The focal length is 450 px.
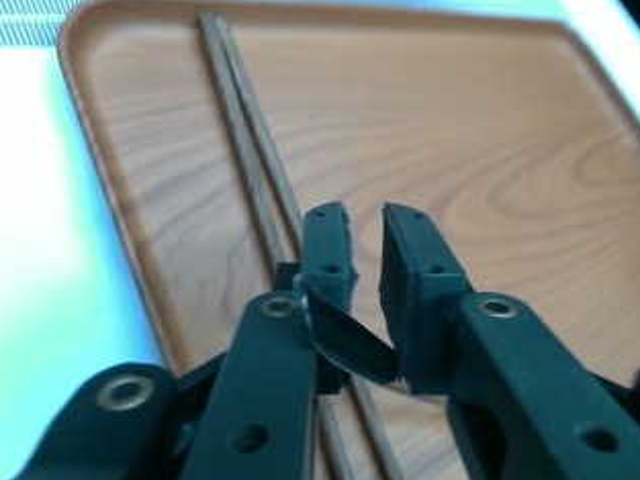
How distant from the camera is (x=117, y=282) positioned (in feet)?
0.458

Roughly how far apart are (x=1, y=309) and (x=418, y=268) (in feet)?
0.377

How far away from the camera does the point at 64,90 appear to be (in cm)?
15.8

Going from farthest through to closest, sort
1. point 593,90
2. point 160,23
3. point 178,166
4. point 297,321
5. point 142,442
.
point 593,90 > point 160,23 > point 178,166 > point 297,321 > point 142,442

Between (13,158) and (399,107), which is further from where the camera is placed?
(399,107)

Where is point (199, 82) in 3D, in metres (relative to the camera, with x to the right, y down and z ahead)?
(-0.047, -0.062, 0.175)

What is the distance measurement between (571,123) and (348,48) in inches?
7.06

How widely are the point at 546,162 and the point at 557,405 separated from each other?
25.2 cm

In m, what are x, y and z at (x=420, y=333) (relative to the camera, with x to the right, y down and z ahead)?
(0.018, 0.017, 0.078)

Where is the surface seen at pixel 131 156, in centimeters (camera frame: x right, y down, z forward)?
(-6.3, -2.8, 15.0)

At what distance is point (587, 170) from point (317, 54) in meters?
0.197

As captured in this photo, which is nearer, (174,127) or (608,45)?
(174,127)

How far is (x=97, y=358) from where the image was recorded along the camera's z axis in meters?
0.129

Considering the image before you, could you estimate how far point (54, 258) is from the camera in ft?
0.442

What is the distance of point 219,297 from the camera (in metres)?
0.144

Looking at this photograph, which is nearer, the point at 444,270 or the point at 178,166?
the point at 444,270

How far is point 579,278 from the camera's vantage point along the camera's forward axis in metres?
0.236

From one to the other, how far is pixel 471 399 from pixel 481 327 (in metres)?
0.013

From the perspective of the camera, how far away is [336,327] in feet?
0.234

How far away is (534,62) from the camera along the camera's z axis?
12.46 inches

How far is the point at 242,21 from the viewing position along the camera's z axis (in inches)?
7.81

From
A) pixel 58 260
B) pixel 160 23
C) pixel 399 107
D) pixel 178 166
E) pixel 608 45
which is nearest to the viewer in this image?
pixel 58 260

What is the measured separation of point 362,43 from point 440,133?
63mm
